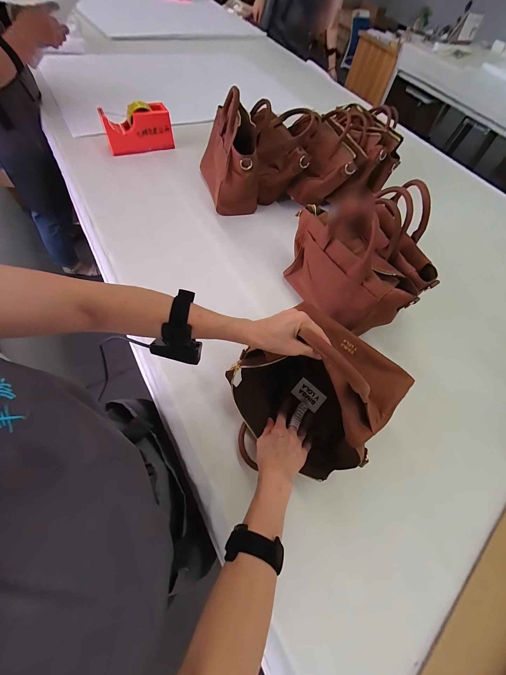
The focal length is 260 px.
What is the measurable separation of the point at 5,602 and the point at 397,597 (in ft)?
1.61

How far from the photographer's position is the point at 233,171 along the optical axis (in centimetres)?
66.0

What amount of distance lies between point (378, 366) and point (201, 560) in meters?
0.45

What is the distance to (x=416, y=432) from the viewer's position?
1.605ft

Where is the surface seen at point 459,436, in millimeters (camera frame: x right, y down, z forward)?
(395, 189, 493)

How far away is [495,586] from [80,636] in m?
0.58

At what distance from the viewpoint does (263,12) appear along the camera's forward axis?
66.52 inches

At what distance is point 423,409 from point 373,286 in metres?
0.28

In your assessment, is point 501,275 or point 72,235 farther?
point 72,235

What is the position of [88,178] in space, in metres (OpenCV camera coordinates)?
(-0.639, -0.616, 0.998)

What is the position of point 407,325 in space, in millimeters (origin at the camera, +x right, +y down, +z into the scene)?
(382, -29, 639)

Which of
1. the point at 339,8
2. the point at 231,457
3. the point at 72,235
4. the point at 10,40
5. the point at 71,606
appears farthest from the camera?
the point at 339,8

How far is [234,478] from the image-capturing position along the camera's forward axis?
0.42 m

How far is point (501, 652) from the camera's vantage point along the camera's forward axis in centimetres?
35.8

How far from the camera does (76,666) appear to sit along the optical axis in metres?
0.13

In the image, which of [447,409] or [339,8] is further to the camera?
[339,8]

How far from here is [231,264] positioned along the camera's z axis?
73.0 centimetres

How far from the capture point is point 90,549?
172 millimetres

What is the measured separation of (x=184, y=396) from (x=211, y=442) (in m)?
0.10

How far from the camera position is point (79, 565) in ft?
0.53

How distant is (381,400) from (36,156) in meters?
1.39

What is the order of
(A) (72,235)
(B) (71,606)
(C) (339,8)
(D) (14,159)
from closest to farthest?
(B) (71,606)
(D) (14,159)
(A) (72,235)
(C) (339,8)

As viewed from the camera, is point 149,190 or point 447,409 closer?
point 447,409
